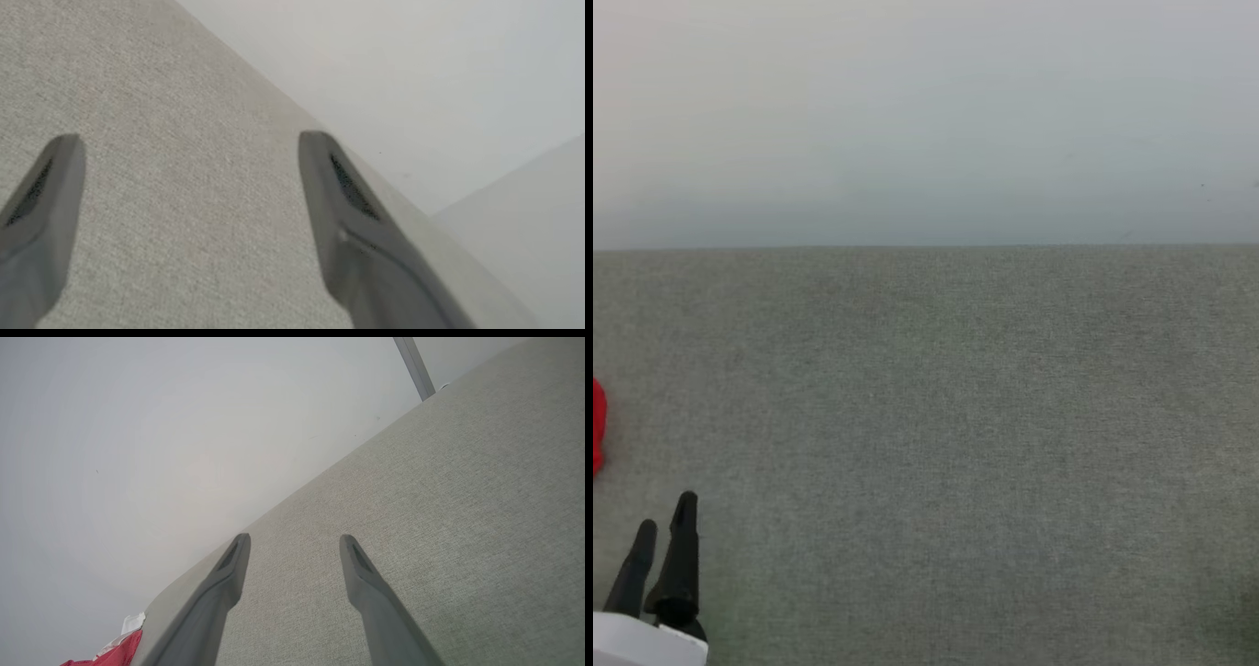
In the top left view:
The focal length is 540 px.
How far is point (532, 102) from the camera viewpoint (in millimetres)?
778

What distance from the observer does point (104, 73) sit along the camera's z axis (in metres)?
0.275

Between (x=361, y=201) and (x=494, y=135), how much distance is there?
78.0 centimetres

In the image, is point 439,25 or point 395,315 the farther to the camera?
point 439,25

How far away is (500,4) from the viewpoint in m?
0.655

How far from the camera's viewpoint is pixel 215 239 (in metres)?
0.275

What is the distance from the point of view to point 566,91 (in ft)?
2.531

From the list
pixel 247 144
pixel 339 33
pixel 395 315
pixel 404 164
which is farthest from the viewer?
pixel 404 164

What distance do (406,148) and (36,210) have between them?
0.765 meters

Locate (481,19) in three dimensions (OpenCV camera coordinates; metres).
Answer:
(0.226, -0.173, 0.668)

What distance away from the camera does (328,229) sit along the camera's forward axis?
87 mm

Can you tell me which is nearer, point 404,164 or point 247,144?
point 247,144

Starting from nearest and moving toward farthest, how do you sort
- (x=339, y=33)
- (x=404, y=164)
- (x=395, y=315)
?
(x=395, y=315) < (x=339, y=33) < (x=404, y=164)

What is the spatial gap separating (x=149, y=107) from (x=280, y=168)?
105 millimetres

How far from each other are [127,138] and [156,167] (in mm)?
20

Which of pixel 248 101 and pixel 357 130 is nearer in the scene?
pixel 248 101

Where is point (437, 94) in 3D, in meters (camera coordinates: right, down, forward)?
(0.189, -0.094, 0.750)

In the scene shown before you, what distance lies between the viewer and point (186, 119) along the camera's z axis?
0.309 metres

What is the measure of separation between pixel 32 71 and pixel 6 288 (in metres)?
0.191

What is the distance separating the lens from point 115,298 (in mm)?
215

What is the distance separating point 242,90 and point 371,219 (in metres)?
0.309

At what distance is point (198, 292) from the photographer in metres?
0.250

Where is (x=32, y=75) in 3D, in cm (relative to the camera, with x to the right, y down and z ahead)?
(-12.0, -3.9, 23.3)
